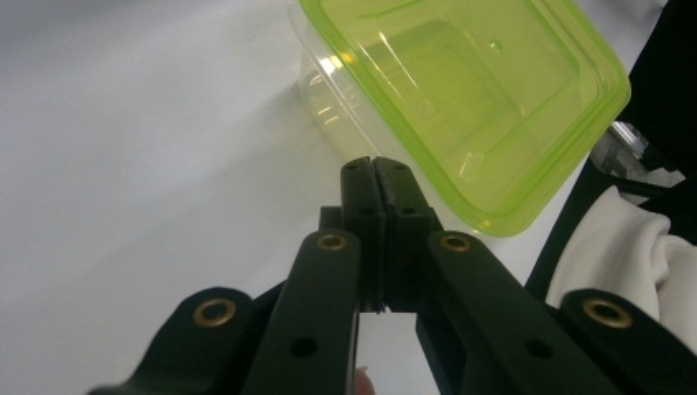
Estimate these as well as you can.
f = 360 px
[request] nearer the camera? the container at pixel [469, 106] or the surface at [275, 274]
[reply] That would be the surface at [275, 274].
[request] What's the camera depth reading for the surface at [308, 135]? Give it in centimetres. A rough figure will do.
[reply] Approximately 15 centimetres.
[request] Guess how far the surface at [260, 234] is from the lens. Give it in centimetres. A rough figure will do.
[reply] 13 centimetres, roughly.
